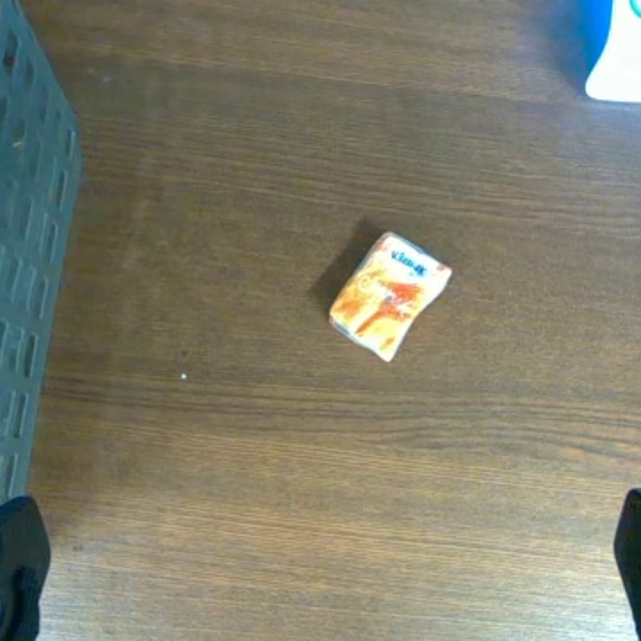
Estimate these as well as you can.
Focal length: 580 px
Longest side of the orange Kleenex tissue pack at (399, 278) — how long?
a) 0.14 meters
b) 0.08 meters
Answer:
b
Compute the depth of the orange Kleenex tissue pack at (399, 278) in camera coordinates.
a) 0.40 meters
b) 0.19 meters
c) 0.05 meters
d) 0.10 meters
Answer:
a
How wide is the orange Kleenex tissue pack at (399, 278), so I know how far to open the claw?
a) 0.09 meters
b) 0.05 meters
Answer:
b
